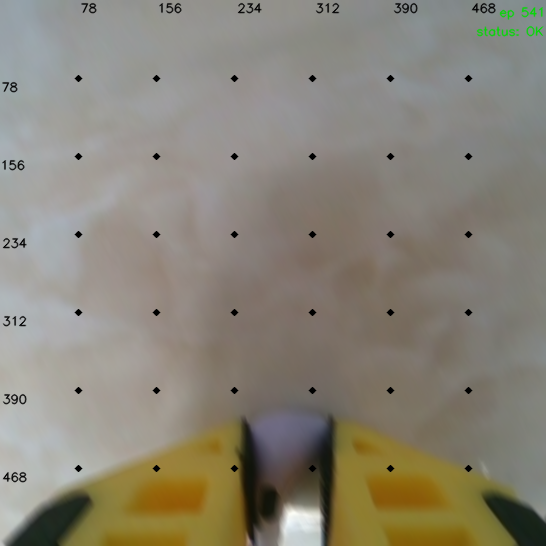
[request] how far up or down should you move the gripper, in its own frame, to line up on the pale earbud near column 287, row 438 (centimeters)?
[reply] 0.6 up
